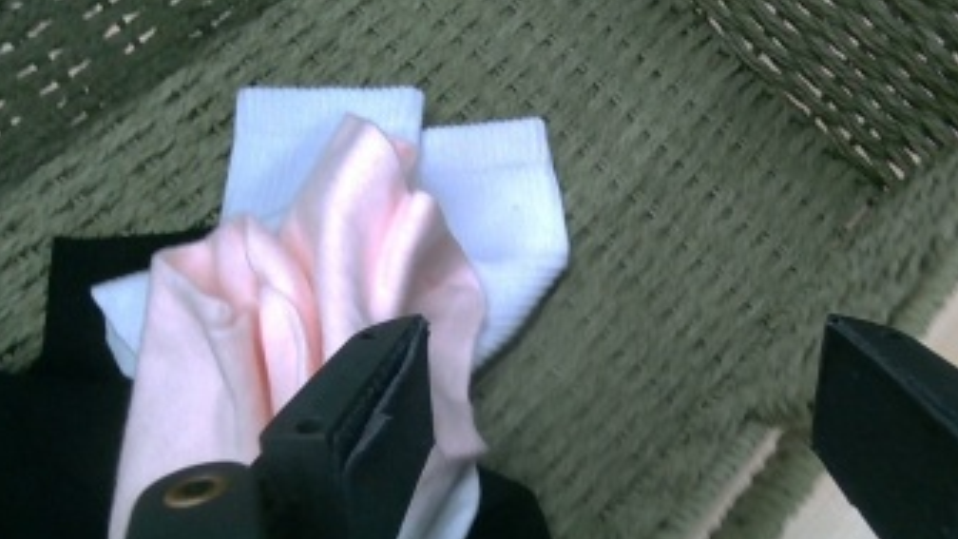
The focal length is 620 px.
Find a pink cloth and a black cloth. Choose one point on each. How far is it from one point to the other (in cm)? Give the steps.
Pink cloth: at (329, 260), depth ≈ 16.8 cm
Black cloth: at (18, 446), depth ≈ 18.2 cm
Offset across the image ≈ 11.2 cm
Depth offset = 18.2 − 16.8 = 1.4 cm
Total distance = √(offset across the image² + depth offset²) = √(11.2² + 1.4²) = 11.3 cm
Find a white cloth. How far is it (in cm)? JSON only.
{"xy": [494, 189], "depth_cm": 24.0}
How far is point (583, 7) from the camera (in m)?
0.27
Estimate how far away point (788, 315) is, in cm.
24.5
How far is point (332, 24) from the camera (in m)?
0.25
